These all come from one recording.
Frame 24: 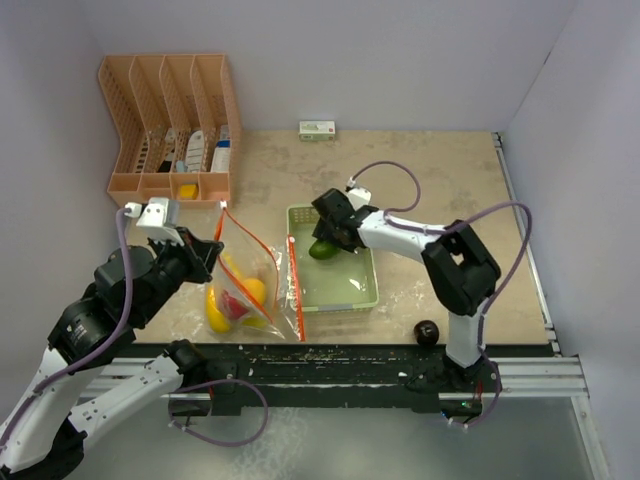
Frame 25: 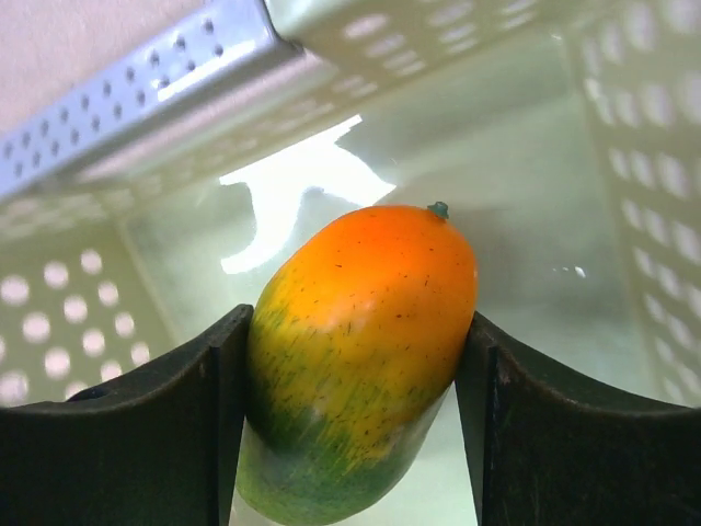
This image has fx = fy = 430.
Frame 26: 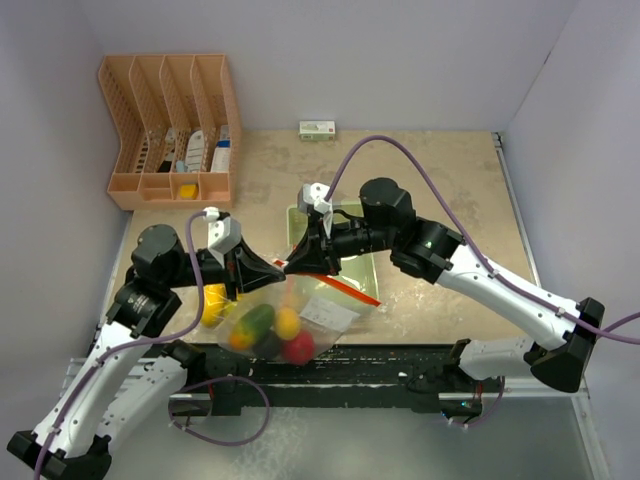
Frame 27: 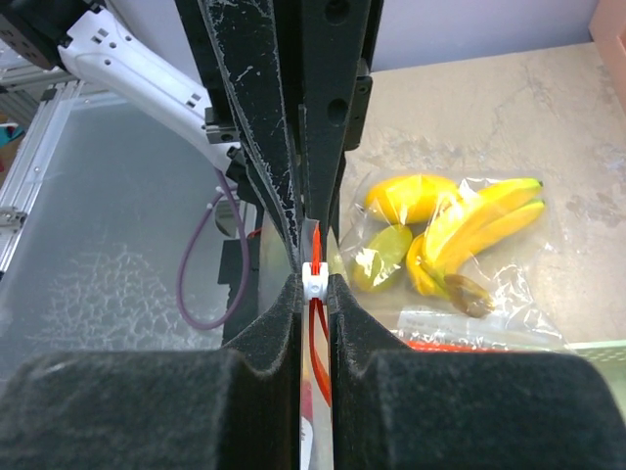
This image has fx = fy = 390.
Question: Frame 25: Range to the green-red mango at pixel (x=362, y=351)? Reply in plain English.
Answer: The photo places the green-red mango at pixel (x=362, y=351) at a depth of 10 centimeters.

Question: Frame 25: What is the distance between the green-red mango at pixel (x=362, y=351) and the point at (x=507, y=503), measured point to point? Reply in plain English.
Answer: The 3D distance between the green-red mango at pixel (x=362, y=351) and the point at (x=507, y=503) comes to 4 centimeters.

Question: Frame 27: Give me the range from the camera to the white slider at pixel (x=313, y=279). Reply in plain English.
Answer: The white slider at pixel (x=313, y=279) is at a depth of 13 centimeters.

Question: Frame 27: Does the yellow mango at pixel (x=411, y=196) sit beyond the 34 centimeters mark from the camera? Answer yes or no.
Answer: Yes

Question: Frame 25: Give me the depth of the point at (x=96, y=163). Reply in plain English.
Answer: The range from the camera to the point at (x=96, y=163) is 10 centimeters.

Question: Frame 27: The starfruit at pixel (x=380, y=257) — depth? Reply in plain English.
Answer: The scene depth at the starfruit at pixel (x=380, y=257) is 44 centimeters.

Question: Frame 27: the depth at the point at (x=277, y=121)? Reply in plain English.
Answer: The camera sees the point at (x=277, y=121) at a depth of 14 centimeters.

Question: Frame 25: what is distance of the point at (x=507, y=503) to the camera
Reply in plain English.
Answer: From the lens, the point at (x=507, y=503) is about 9 centimeters away.

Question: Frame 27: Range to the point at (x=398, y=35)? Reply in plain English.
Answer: The estimated depth of the point at (x=398, y=35) from the camera is 62 centimeters.

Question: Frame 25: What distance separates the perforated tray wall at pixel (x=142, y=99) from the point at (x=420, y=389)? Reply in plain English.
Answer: The Euclidean distance from the perforated tray wall at pixel (x=142, y=99) to the point at (x=420, y=389) measures 9 centimeters.

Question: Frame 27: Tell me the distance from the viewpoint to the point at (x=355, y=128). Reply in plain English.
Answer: The point at (x=355, y=128) sits 19 centimeters from the camera.

